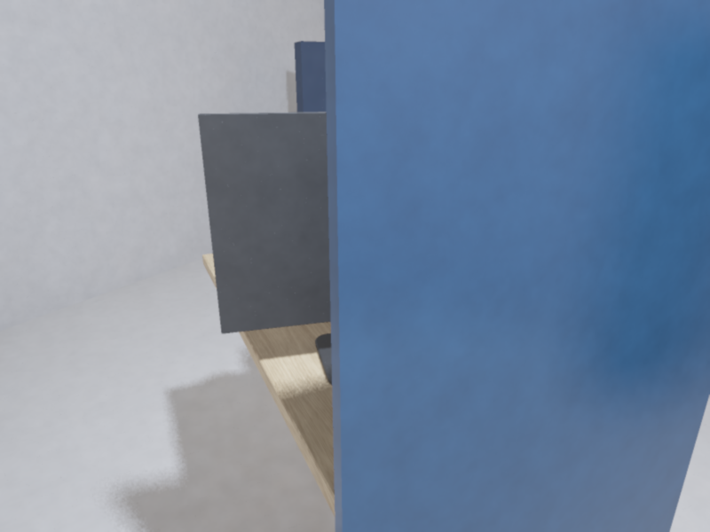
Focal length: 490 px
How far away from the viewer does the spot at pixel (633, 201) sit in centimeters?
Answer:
~55.5 cm
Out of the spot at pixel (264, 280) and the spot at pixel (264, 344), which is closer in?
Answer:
the spot at pixel (264, 280)
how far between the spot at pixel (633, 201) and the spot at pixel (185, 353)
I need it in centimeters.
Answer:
~236.9 cm
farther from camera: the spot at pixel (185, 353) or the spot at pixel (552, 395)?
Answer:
the spot at pixel (185, 353)
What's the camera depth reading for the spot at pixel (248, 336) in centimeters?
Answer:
~93.2 cm
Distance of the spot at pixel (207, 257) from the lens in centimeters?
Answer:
~135.7 cm
